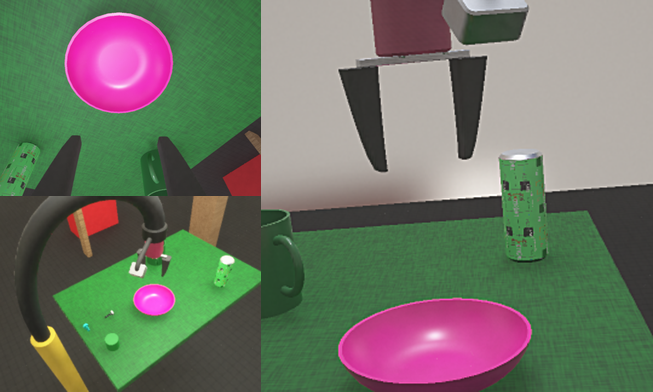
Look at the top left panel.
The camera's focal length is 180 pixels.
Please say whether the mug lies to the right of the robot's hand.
Yes

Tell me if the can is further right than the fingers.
No

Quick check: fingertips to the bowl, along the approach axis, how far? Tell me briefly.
Still 18.2 cm.

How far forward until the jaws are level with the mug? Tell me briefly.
9.7 cm forward.

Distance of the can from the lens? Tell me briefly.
Roughly 34.7 cm.

